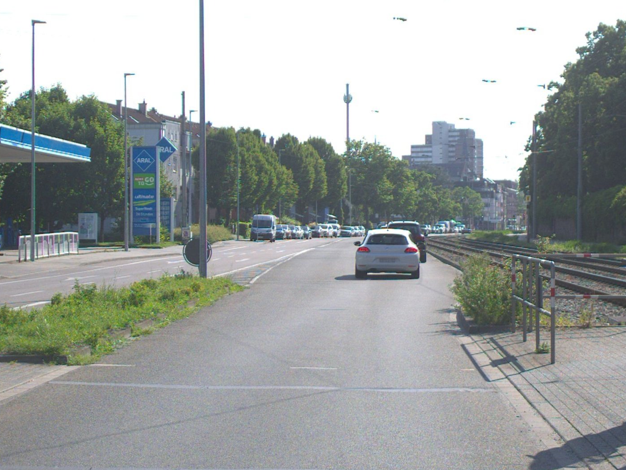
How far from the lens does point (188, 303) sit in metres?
24.7

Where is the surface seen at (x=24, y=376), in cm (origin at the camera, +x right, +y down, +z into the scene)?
(-272, 132, 1442)

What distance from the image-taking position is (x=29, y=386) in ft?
44.9

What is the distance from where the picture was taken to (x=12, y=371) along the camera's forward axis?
1464 cm

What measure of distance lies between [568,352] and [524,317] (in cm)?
487

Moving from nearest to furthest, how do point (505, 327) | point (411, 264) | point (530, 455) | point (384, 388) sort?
point (530, 455)
point (384, 388)
point (505, 327)
point (411, 264)

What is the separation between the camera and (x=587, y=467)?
9.63 metres

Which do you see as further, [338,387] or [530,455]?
[338,387]

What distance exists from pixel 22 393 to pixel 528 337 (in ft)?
27.4

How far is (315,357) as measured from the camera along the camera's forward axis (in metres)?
17.0

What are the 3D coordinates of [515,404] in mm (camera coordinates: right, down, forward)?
(1695, 1414, 12841)

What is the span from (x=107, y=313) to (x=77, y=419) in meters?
8.36

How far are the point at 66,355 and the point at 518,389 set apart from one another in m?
4.91

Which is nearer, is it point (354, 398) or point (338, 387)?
point (354, 398)

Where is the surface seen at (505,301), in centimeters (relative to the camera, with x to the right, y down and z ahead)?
(264, 91, 2111)

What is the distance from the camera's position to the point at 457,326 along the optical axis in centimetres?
2196

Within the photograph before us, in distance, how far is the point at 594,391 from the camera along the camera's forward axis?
44.6 feet

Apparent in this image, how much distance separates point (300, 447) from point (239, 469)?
0.93 meters

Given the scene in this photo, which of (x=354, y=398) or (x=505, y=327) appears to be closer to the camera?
(x=354, y=398)

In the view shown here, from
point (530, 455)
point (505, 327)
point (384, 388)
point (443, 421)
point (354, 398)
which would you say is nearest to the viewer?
point (530, 455)

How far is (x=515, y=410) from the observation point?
12.4 m

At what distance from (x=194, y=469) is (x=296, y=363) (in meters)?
6.88

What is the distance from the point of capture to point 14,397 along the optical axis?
12.9 meters
